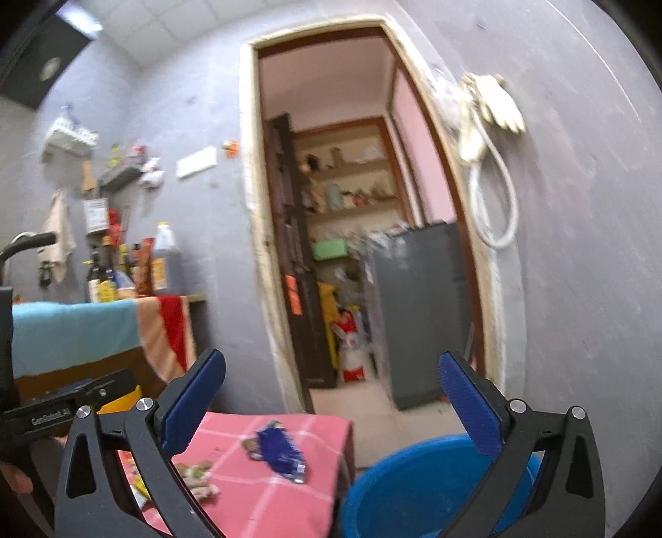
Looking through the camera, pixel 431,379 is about 107.2 centimetres away.
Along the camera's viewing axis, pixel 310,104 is 192.4 centimetres out.
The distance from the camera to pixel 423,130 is 128.6 centimetres.
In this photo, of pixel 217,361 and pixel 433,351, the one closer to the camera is pixel 217,361.
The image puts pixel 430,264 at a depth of 108.5 centimetres.
